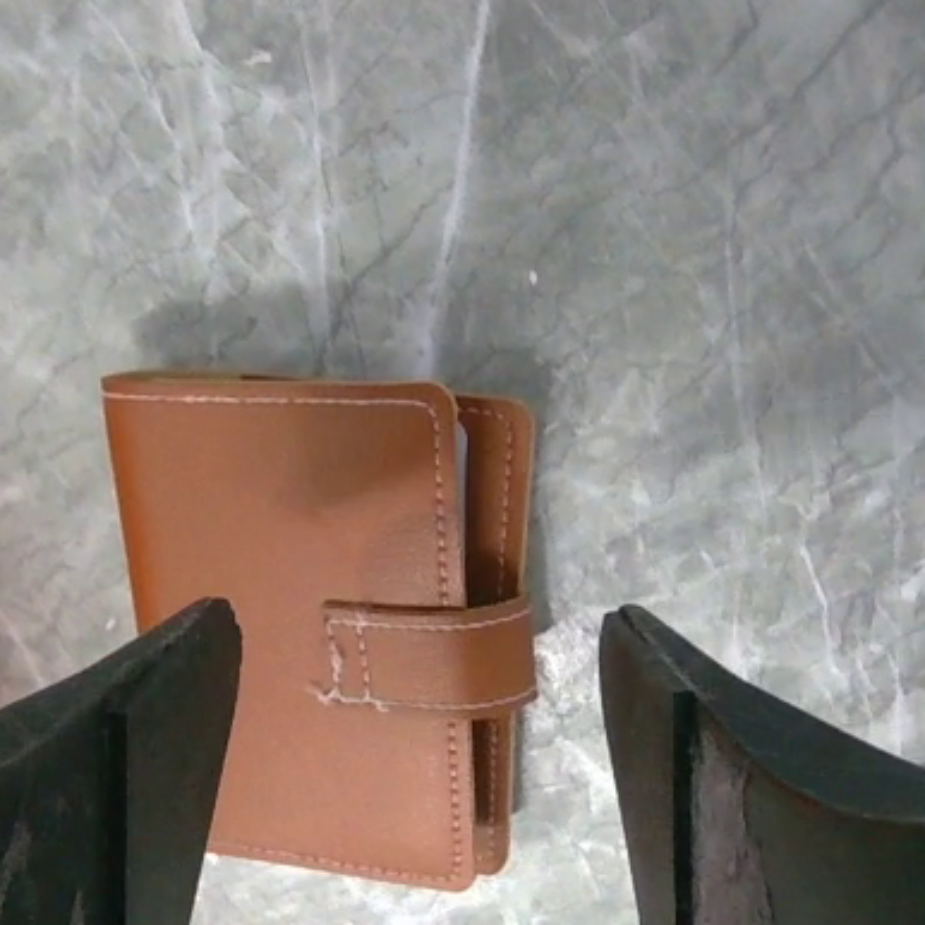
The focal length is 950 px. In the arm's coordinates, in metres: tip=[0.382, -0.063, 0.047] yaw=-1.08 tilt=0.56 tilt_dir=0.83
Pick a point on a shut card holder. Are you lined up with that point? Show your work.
Shut card holder: at (288, 585)
Where the gripper would land: (457, 565)
Gap right in the picture ≈ -0.032 m
Gap up in the picture ≈ -0.008 m
Picture right, in the arm's axes = (cos(yaw), sin(yaw)) = (cos(-1.08), sin(-1.08)) = (0.471, -0.882)
Picture up, in the arm's axes = (-sin(yaw), cos(yaw)) = (0.882, 0.471)
Move = gap right × picture right + gap up × picture up = -0.032 × (0.471, -0.882) + (-0.008) × (0.882, 0.471) = (-0.022, 0.024) m
Target = tip + move = (0.382, -0.063) + (-0.022, 0.024) = (0.360, -0.039) m
Distance to move = √((-0.022)² + 0.024²) = 0.033 m
Lined up (within 0.02 m)? 0.033 ≥ 0.02, so no
